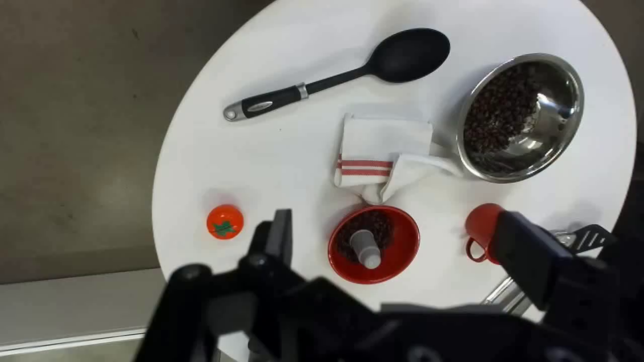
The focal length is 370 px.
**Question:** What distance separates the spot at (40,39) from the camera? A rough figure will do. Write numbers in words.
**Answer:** one hundred fifteen centimetres

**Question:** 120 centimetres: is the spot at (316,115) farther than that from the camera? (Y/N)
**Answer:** N

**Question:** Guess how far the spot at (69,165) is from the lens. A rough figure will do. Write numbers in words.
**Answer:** one hundred thirty-three centimetres

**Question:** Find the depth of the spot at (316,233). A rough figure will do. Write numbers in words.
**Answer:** sixty-seven centimetres

